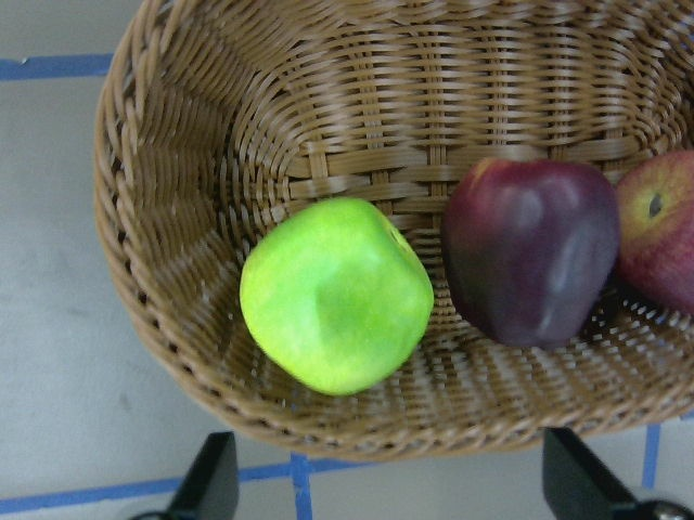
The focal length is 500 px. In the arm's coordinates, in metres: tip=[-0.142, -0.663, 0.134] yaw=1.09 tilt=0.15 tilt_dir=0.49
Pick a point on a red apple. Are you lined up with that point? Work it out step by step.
Red apple: at (656, 192)
Spot straight below the gripper: (363, 379)
Error right in the image ~ 0.146 m
Error up in the image ~ 0.074 m
Image right, in the arm's axes = (cos(yaw), sin(yaw)) = (cos(1.09), sin(1.09)) = (0.462, 0.887)
Image up, in the arm's axes = (-sin(yaw), cos(yaw)) = (-0.887, 0.462)
Move = error right * image right + error up * image up = 0.146 * (0.462, 0.887) + 0.074 * (-0.887, 0.462) = (0.002, 0.164) m
New position = tip + move = (-0.142, -0.663) + (0.002, 0.164) = (-0.140, -0.499) m
Length of the move = sqrt(0.002**2 + 0.164**2) = 0.164 m
Lined up (within 0.02 m)? 0.164 >= 0.02, so no
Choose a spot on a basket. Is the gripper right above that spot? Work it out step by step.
Basket: at (246, 111)
Spot straight below the gripper: (363, 379)
Error right in the image ~ -0.046 m
Error up in the image ~ 0.116 m
Image right, in the arm's axes = (cos(yaw), sin(yaw)) = (cos(1.09), sin(1.09)) = (0.462, 0.887)
Image up, in the arm's axes = (-sin(yaw), cos(yaw)) = (-0.887, 0.462)
Move = error right * image right + error up * image up = -0.046 * (0.462, 0.887) + 0.116 * (-0.887, 0.462) = (-0.124, 0.013) m
New position = tip + move = (-0.142, -0.663) + (-0.124, 0.013) = (-0.266, -0.650) m
Length of the move = sqrt((-0.124)**2 + 0.013**2) = 0.125 m
Lined up (within 0.02 m)? 0.125 >= 0.02, so no
